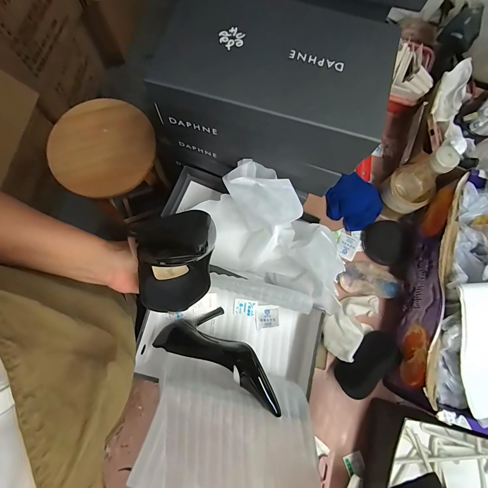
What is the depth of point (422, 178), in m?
0.500
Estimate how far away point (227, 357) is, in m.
0.468
